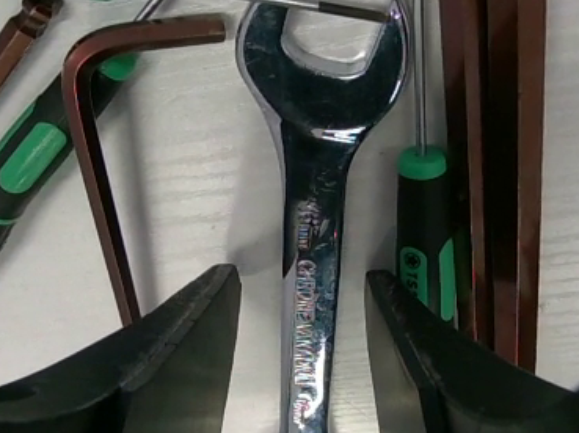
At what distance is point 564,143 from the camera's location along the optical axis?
0.392 feet

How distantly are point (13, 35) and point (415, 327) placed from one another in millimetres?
93

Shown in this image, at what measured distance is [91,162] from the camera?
124 millimetres

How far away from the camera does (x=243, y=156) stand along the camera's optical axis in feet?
0.436

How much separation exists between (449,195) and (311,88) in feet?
0.116

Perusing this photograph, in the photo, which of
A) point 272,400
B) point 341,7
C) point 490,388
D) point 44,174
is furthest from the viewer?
point 272,400

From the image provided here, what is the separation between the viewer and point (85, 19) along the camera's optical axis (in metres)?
0.122

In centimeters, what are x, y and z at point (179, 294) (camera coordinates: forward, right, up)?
(12.3, -2.2, -1.5)

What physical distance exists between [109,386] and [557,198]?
0.096 m

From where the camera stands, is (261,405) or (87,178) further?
(261,405)

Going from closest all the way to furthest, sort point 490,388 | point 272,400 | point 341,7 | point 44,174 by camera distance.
point 490,388 → point 341,7 → point 44,174 → point 272,400

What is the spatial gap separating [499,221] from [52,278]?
0.369 feet

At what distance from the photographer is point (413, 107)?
0.388 feet

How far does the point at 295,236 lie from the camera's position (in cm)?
13.6

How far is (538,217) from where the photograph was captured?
12.6 cm

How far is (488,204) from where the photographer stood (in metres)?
0.126

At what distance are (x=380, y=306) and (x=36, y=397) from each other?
0.067 meters

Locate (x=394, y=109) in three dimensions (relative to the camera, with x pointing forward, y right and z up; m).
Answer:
(0.119, 0.021, 0.021)

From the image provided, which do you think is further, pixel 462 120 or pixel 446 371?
pixel 462 120

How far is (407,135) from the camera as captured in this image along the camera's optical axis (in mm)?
123

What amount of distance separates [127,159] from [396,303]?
6.7cm

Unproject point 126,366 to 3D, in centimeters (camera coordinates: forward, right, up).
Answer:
(8.7, -2.3, -2.1)

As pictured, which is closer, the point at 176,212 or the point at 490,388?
the point at 490,388
